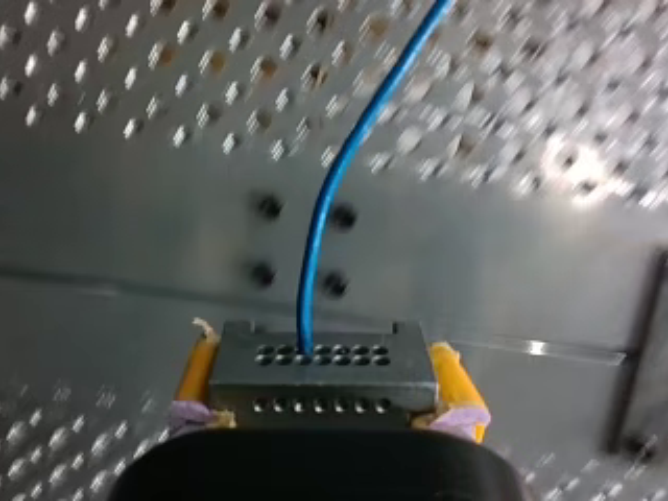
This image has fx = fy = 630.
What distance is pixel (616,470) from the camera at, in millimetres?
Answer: 281mm
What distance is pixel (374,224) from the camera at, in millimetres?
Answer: 258mm
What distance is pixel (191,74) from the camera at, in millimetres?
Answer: 246mm
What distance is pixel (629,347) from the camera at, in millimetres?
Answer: 267mm
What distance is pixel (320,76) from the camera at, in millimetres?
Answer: 245mm
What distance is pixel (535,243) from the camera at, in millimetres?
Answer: 258mm
